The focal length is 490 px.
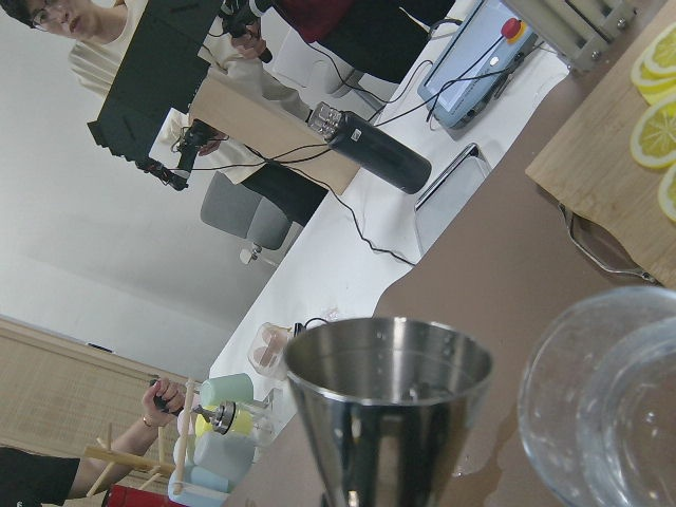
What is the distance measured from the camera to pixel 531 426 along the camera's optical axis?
0.146m

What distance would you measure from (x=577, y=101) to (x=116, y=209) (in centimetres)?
238.2

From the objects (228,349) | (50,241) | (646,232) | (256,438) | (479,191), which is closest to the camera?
(646,232)

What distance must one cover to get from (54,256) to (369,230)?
2114 millimetres

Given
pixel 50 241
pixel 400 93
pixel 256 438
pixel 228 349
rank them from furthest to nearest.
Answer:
1. pixel 50 241
2. pixel 228 349
3. pixel 400 93
4. pixel 256 438

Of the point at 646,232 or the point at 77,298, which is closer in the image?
the point at 646,232

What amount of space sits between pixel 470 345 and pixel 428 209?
0.550m

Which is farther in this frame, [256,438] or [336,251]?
[336,251]

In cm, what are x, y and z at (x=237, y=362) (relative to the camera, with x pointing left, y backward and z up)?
(27.5, -133.1, -28.9)

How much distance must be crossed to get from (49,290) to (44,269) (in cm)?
12.1

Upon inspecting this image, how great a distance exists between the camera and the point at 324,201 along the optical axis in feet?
4.173

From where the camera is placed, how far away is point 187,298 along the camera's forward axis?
272.9 cm

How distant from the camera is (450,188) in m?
0.728

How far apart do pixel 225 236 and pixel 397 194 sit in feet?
5.960

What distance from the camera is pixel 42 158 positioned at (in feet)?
7.451

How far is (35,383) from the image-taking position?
1729 millimetres

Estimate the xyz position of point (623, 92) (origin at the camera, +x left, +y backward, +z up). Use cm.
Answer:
(-23.6, -40.5, 13.6)

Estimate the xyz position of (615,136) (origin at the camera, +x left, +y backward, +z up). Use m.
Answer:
(-0.222, -0.393, 0.096)

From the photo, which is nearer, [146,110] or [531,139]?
[531,139]

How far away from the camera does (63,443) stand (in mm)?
1647

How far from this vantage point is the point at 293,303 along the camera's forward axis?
116.3 cm

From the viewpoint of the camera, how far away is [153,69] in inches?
38.79

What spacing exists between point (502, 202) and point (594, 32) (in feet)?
0.570
